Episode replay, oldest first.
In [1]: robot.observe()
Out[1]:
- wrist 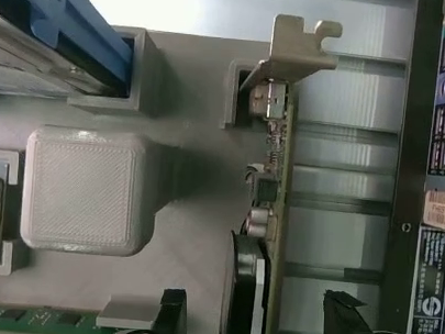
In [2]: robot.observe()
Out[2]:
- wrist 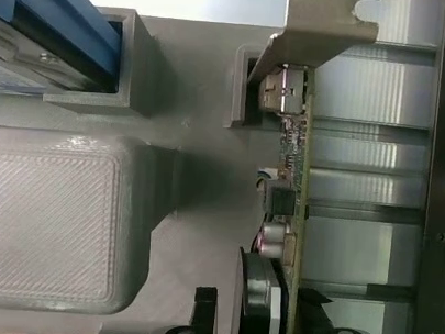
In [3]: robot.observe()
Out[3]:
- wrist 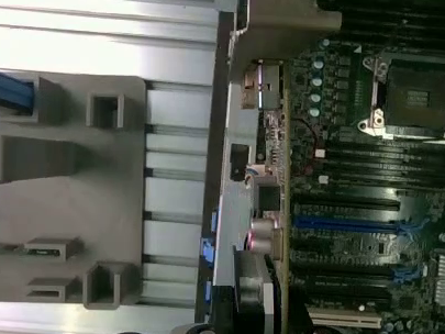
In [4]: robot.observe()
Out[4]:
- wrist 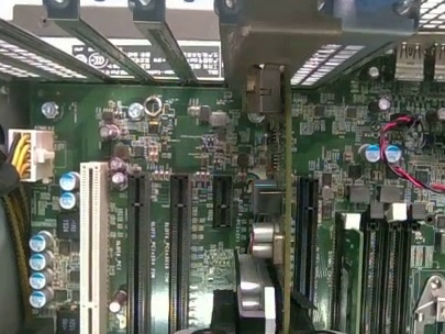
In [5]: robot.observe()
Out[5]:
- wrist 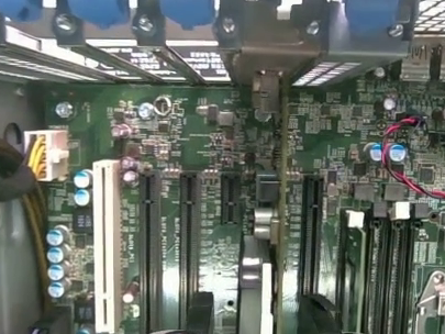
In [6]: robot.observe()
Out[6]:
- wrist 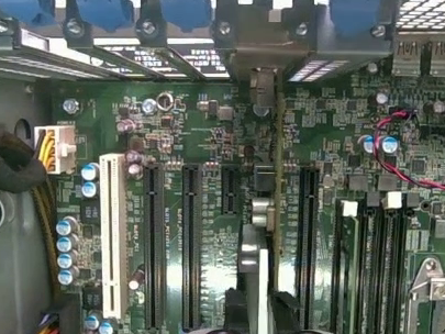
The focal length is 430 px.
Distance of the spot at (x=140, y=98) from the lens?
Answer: 22.9 cm
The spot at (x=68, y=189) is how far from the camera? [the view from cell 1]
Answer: 9.7 cm
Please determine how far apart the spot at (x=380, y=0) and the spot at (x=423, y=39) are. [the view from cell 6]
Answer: 10.0 cm
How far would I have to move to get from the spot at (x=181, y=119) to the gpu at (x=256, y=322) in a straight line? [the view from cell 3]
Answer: 29.2 cm
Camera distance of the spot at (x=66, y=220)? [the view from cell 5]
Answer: 22.5 cm
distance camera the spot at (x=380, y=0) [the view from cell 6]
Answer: 11.0 cm
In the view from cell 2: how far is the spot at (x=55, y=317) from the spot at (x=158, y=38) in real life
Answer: 14.1 cm
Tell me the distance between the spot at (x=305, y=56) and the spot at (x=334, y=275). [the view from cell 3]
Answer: 19.4 cm
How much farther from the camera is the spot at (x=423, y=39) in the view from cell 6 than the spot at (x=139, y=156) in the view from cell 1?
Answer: 9.7 cm
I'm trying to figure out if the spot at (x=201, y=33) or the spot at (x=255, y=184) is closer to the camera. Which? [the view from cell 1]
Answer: The spot at (x=255, y=184)
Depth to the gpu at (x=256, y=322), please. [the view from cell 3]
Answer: 12.5 cm
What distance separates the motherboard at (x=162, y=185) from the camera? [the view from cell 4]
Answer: 21.4 cm
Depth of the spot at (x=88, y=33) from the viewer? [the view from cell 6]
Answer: 11.8 cm
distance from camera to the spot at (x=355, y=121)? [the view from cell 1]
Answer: 24.0 cm
